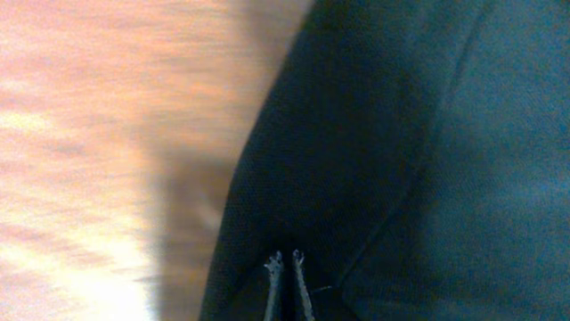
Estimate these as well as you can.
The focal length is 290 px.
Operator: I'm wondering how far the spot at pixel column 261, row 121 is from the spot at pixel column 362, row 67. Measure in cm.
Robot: ~4.5 centimetres
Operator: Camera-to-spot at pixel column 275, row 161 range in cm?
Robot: ~10.2 centimetres
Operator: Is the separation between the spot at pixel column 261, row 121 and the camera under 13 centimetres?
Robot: yes
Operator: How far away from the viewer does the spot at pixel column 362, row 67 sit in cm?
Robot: ~11.0 centimetres
